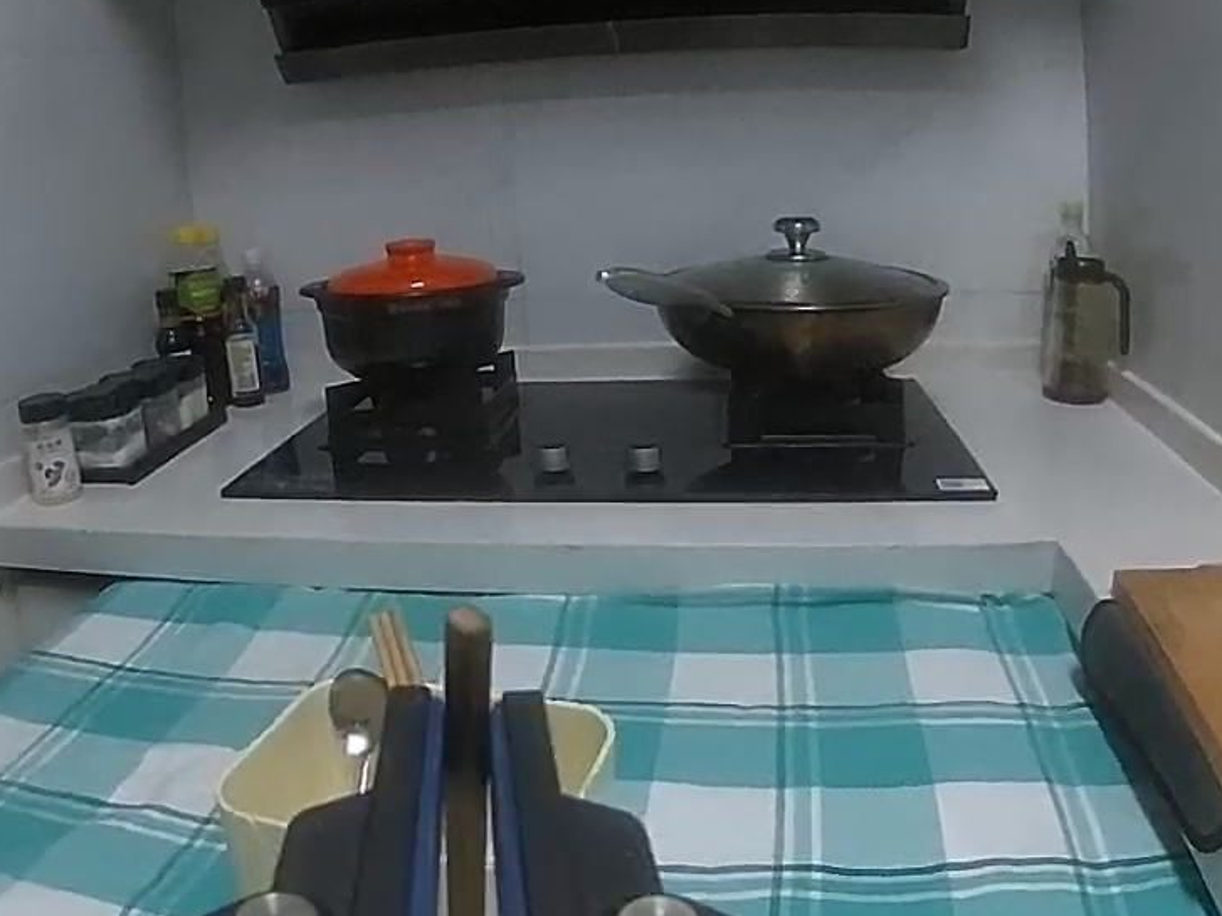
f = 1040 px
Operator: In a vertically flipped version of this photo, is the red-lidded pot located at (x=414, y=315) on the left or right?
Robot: left
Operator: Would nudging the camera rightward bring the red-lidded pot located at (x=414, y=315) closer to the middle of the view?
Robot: no
